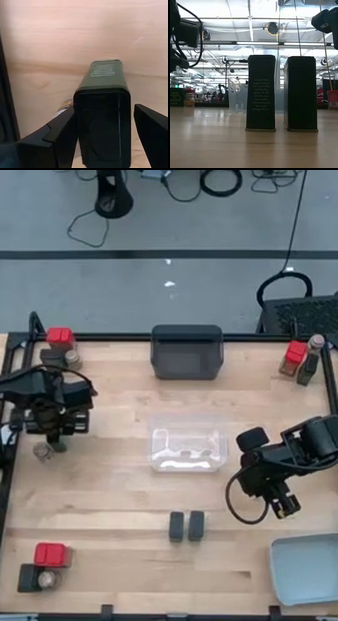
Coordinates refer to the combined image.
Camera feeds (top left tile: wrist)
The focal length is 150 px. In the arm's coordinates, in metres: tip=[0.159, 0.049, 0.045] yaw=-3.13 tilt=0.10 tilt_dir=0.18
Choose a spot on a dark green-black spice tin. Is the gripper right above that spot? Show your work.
Dark green-black spice tin: at (103, 79)
Spot straight below the gripper: (105, 111)
Gap right in the image: about -0.002 m
Gap up in the image: about 0.025 m
Image right, in the arm's axes = (cos(yaw), sin(yaw)) = (cos(-3.13), sin(-3.13)) = (-1.000, -0.012)
Image up, in the arm's axes = (-sin(yaw), cos(yaw)) = (0.012, -1.000)
Move = gap right * image right + gap up * image up = -0.002 * (-1.000, -0.012) + 0.025 * (0.012, -1.000) = (0.002, -0.025) m
Goal = tip + move = (0.159, 0.049) + (0.002, -0.025) = (0.161, 0.024) m
Distance to move = sqrt(0.002^2 + (-0.025)^2) = 0.025 m
Lined up (within 0.02 m)? 0.025 >= 0.02, so no
